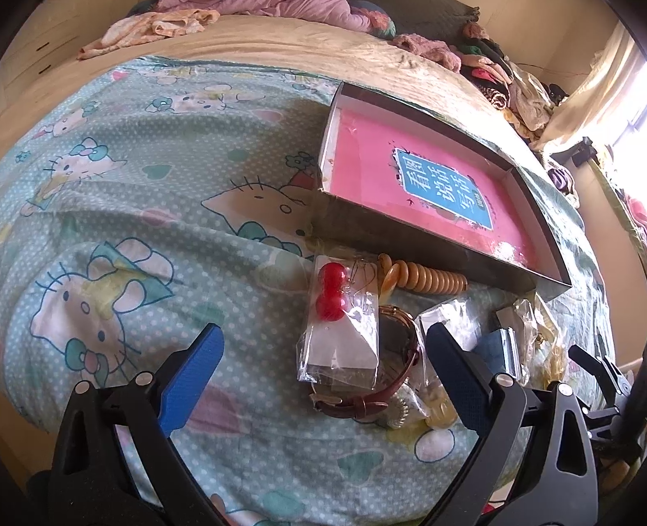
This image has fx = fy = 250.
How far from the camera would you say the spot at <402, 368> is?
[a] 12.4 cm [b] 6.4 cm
[a]

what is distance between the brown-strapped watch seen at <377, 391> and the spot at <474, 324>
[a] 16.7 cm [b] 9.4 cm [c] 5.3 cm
[b]

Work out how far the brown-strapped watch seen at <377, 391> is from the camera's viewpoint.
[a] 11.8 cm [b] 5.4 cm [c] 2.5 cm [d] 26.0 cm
[a]

